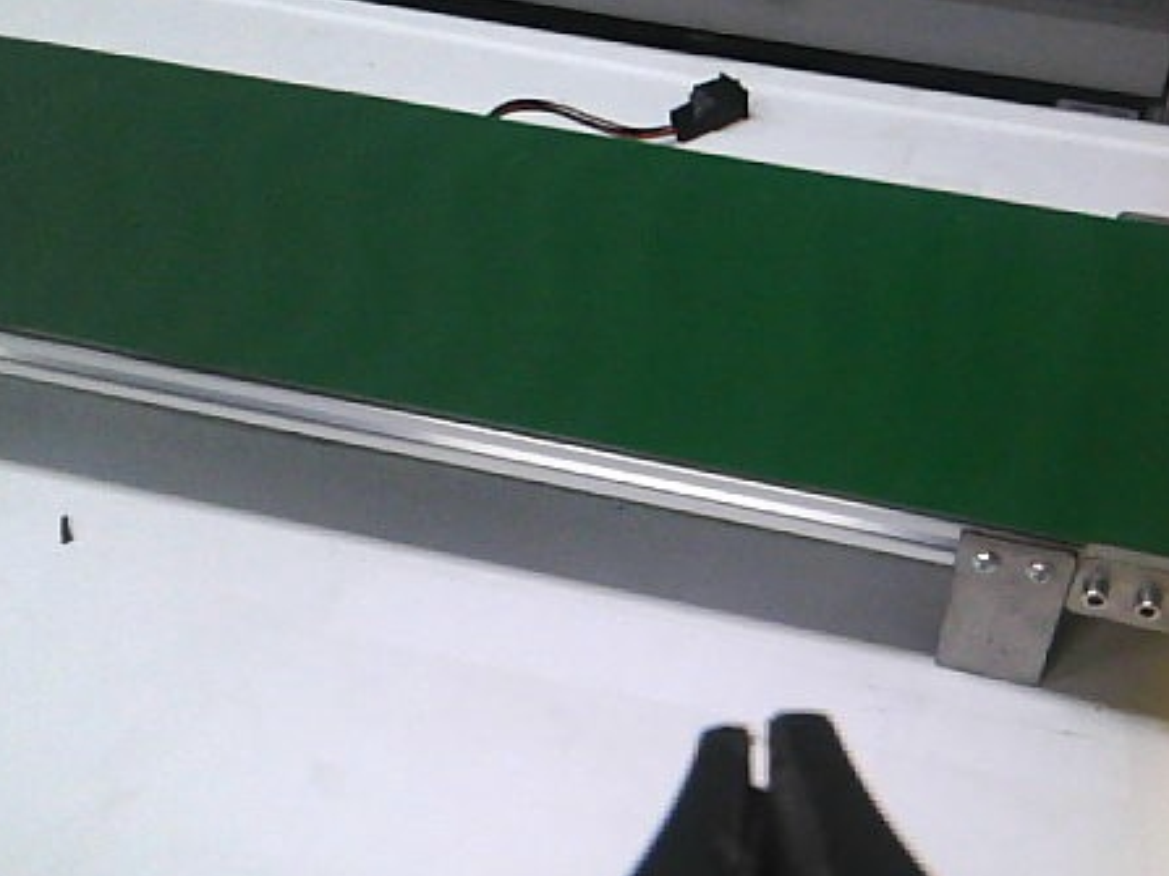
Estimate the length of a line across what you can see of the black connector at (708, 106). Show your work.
Actual size ≈ 3.8 cm
Endpoints: (672, 122), (744, 91)
Size in pixels = √((744 − 672)² + (122 − 91)²) = 78 px
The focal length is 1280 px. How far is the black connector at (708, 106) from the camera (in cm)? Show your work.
Distance from the camera = focal length × actual size / size in pixels = 1280 × 3.8 / 78 = 62.4 cm
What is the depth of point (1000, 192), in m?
0.574
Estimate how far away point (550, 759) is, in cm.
39.4
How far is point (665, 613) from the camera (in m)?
0.429
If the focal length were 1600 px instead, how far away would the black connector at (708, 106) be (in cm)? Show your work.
Distance from the camera = focal length × actual size / size in pixels = 1600 × 3.8 / 78 = 77.9 cm
